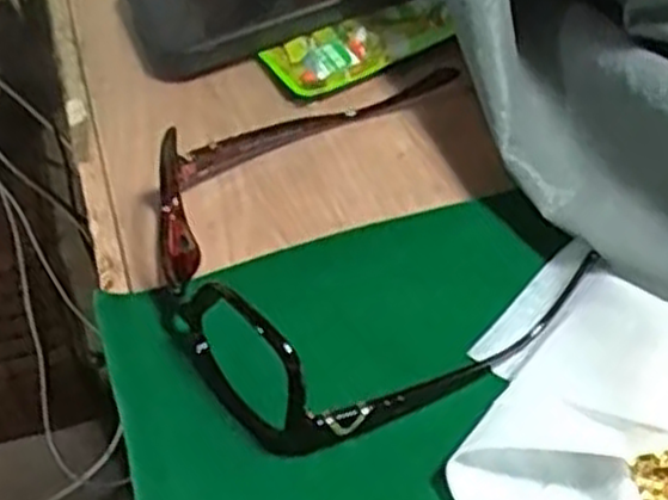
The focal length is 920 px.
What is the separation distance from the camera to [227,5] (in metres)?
0.538

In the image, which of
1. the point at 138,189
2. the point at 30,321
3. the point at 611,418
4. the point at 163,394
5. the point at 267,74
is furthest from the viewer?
the point at 30,321

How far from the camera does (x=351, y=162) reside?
404 millimetres

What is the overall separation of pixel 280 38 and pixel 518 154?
14.3cm

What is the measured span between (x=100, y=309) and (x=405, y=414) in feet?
0.412

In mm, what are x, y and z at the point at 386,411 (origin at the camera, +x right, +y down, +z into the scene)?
(18, 56, 317)

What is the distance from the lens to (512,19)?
1.228 ft

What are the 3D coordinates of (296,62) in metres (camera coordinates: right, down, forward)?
(-0.017, -0.089, 0.442)

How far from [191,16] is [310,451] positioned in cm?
28.7

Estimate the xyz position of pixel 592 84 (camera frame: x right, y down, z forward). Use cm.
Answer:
(10.1, -6.5, 36.0)

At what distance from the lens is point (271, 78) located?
1.440 ft

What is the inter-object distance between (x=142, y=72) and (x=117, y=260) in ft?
0.358

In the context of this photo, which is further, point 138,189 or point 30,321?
point 30,321

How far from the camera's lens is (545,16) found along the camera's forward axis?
384 millimetres

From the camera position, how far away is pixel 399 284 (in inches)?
14.27

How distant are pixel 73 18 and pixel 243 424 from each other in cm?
26.4

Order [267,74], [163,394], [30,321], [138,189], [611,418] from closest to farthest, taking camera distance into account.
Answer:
[611,418] < [163,394] < [138,189] < [267,74] < [30,321]

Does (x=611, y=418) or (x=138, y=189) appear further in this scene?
(x=138, y=189)

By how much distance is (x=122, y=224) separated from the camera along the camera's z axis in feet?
1.298

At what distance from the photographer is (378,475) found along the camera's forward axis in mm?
317

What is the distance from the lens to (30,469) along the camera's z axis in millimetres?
882

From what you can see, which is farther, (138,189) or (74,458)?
(74,458)

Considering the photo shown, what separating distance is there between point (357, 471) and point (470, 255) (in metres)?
0.099
